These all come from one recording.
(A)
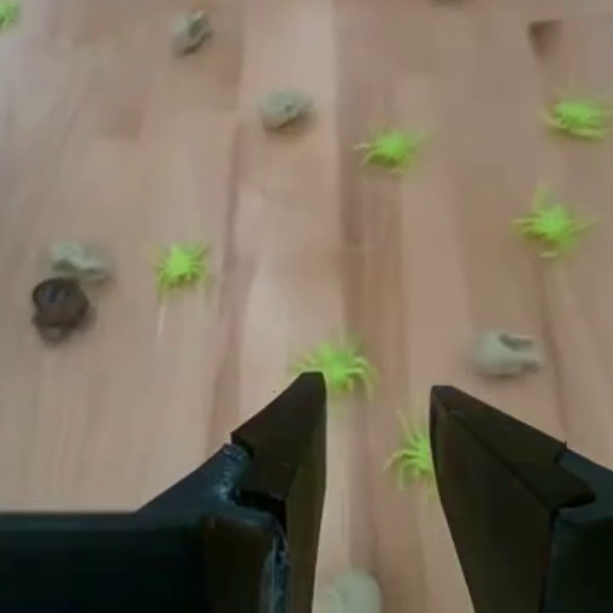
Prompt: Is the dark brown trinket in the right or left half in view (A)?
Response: left

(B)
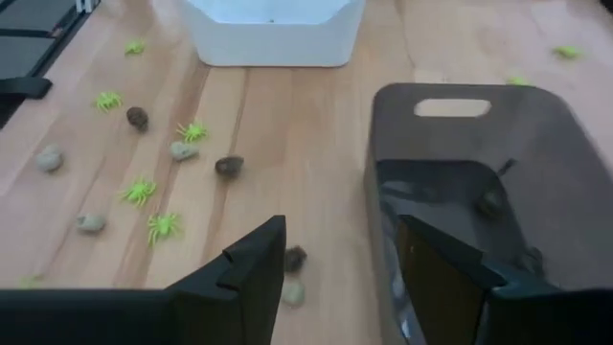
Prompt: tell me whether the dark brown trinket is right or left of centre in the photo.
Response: left

